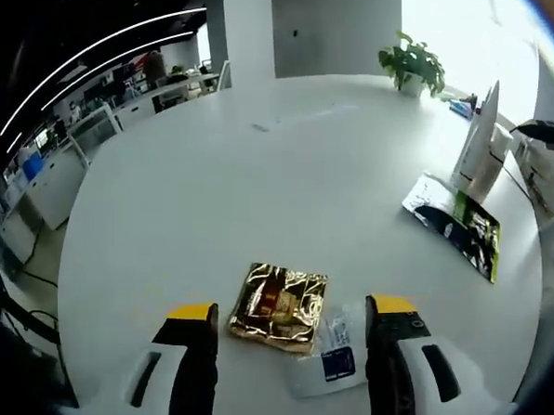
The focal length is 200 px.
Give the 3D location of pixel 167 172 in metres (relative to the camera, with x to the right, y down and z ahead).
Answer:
(-0.175, -0.056, 0.278)

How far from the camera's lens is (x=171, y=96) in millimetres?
2749

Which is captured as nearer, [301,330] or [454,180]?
[301,330]

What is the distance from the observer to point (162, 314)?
0.127m

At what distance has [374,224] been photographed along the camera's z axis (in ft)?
0.589

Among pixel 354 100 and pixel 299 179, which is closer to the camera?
pixel 299 179

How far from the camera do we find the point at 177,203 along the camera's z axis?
0.222 m

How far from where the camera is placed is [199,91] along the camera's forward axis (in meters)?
2.907

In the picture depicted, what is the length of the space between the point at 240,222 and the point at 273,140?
0.584 feet

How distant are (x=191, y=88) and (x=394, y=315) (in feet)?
12.993

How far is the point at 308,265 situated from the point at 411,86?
1.002 metres

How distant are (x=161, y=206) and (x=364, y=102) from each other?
59.5 cm

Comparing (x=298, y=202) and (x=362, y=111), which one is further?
(x=362, y=111)

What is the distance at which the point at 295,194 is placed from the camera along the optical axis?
21.8 cm

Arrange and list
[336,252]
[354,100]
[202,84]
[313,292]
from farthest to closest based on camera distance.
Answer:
1. [202,84]
2. [354,100]
3. [336,252]
4. [313,292]

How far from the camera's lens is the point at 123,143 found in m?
0.447

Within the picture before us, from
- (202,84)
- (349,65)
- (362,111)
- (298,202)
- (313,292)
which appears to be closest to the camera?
(313,292)

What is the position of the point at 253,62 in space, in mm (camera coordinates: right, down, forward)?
(-347, -1961, 2136)

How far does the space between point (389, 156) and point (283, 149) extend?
6.64 inches

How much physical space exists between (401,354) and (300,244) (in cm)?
12.8

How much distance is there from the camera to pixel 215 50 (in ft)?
6.587

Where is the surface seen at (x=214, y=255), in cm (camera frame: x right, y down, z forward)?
(-5.7, 4.3, 16.8)

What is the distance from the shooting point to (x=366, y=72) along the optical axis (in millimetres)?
1964
